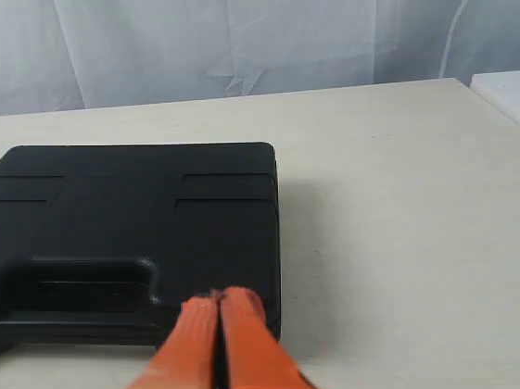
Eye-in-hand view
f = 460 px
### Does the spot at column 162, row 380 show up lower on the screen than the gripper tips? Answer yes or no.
Yes.

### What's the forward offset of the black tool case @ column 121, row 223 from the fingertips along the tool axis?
21 cm.

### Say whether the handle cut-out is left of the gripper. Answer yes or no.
yes

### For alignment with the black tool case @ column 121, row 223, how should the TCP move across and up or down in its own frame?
It's 7 cm to the left and 6 cm down in the gripper's frame.

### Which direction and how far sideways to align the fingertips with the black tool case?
From here, 7 cm to the left.

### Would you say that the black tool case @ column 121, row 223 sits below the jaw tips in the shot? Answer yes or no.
No.

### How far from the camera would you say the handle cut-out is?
About 33 cm.

